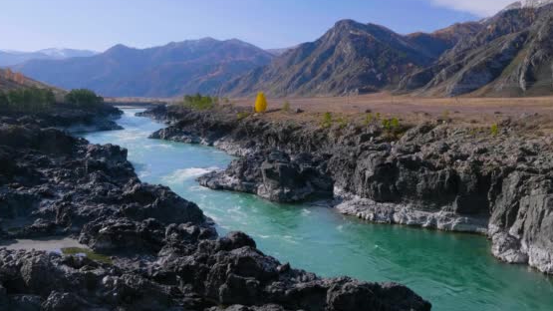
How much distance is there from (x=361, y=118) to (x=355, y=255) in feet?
131

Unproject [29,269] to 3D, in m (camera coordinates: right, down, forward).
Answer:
(-9.44, 4.36, 18.46)

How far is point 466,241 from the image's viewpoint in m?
31.5

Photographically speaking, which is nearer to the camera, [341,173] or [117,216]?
[117,216]

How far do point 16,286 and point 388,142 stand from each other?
4094cm

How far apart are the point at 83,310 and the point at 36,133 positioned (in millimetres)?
46553

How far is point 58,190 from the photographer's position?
37.0 metres

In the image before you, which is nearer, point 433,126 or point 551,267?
point 551,267

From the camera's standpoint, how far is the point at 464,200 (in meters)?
34.0

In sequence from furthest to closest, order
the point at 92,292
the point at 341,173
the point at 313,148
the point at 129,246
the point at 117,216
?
the point at 313,148, the point at 341,173, the point at 117,216, the point at 129,246, the point at 92,292

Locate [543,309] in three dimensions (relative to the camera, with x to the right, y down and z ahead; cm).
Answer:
(1230, 709, 2214)

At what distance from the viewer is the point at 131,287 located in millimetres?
17997

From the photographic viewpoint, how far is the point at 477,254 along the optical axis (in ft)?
95.9

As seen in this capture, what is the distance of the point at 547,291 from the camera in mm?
24023

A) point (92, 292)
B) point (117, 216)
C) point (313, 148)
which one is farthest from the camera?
point (313, 148)

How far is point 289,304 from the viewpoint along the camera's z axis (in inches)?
760

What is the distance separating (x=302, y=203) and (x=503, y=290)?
1970cm

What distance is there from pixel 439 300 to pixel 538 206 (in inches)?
395

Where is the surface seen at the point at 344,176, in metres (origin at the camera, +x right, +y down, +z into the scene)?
(6.11, 1.93, 43.37)

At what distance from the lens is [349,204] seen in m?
38.8

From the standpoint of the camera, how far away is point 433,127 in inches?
2018

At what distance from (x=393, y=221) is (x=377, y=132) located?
68.3 ft

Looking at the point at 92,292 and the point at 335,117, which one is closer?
the point at 92,292
